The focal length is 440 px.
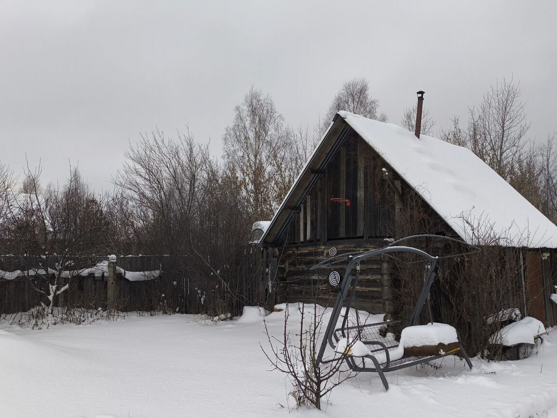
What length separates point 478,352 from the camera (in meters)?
7.78

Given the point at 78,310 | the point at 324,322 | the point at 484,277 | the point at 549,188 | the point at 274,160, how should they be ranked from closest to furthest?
the point at 484,277
the point at 324,322
the point at 78,310
the point at 549,188
the point at 274,160

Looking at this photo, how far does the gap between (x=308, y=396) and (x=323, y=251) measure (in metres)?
6.83

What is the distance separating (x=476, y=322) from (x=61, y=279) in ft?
33.6

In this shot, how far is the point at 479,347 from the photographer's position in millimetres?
7731

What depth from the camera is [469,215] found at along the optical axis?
8095 millimetres

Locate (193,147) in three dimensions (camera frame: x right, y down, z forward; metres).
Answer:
(-4.63, -3.32, 23.86)

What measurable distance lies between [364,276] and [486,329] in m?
3.37

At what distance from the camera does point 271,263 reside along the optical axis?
12558 millimetres

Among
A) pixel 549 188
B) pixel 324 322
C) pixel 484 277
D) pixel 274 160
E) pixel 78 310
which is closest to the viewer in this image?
pixel 484 277

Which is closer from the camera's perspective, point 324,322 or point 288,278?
point 324,322

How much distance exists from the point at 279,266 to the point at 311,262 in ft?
4.02

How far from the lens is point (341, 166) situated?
443 inches

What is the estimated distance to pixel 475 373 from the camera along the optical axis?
22.1 ft

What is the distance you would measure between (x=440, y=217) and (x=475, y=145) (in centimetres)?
1798

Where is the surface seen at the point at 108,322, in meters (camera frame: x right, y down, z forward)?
(-4.51, 3.01, 11.55)

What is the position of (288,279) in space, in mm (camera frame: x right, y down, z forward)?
(281, 2062, 12880)

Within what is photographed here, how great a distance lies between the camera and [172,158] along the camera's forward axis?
78.1 ft

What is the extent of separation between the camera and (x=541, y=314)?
1054 cm

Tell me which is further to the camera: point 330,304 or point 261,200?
point 261,200

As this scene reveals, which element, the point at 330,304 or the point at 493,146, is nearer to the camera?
the point at 330,304

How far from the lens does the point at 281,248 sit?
13.2m

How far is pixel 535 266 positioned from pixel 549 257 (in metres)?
1.59
